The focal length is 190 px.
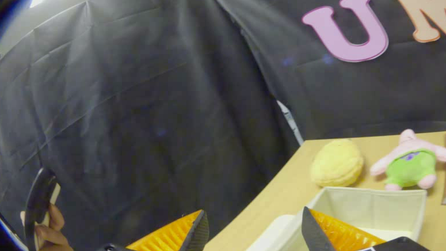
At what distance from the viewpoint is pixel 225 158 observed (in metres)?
0.79

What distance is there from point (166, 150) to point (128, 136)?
0.537 feet

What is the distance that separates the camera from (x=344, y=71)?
25.02 inches

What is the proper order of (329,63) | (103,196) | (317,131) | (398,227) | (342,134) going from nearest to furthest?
(398,227), (103,196), (329,63), (342,134), (317,131)

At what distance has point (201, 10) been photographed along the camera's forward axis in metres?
0.88

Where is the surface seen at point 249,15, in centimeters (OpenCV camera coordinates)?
(10.9, -68.1, 84.9)

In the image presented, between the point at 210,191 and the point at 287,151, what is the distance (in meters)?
0.48

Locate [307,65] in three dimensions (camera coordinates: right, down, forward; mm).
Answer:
(373, -327, 756)

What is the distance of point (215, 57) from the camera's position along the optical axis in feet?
2.85

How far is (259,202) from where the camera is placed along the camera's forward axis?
1.988 ft

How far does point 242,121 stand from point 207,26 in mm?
615

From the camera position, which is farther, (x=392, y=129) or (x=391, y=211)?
(x=392, y=129)

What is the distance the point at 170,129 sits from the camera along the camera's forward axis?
2.363 feet

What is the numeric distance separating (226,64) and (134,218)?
87.6 centimetres

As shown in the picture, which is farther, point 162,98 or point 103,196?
point 162,98

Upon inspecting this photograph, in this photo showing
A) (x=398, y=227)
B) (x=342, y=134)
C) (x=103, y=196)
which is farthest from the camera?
(x=342, y=134)

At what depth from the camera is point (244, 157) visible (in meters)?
0.82

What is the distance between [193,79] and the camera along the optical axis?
31.47 inches

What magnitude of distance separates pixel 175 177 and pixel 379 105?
886mm

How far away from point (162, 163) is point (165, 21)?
777 millimetres

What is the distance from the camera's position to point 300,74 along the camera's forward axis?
0.81 metres

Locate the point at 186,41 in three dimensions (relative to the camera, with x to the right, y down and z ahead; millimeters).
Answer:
(-189, -462, 815)

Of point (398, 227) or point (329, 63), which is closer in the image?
point (398, 227)
